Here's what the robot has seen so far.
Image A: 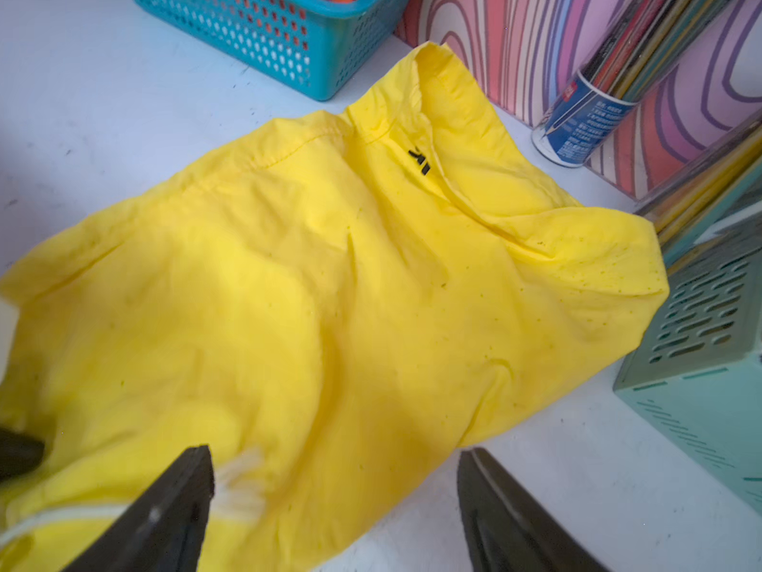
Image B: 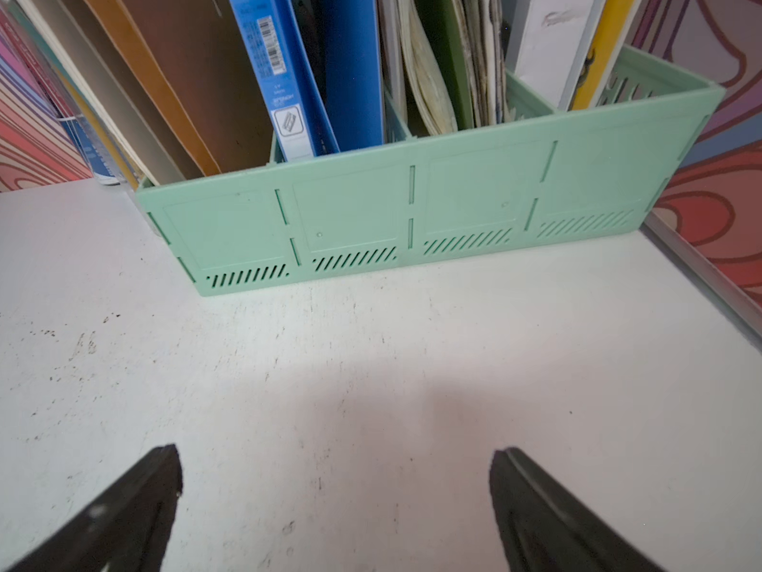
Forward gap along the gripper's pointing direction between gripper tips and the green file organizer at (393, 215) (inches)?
5.6
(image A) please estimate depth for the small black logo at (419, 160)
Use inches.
12.0
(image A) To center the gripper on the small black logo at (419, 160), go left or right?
right
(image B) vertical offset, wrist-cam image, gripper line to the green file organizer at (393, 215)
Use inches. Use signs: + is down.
-1.2
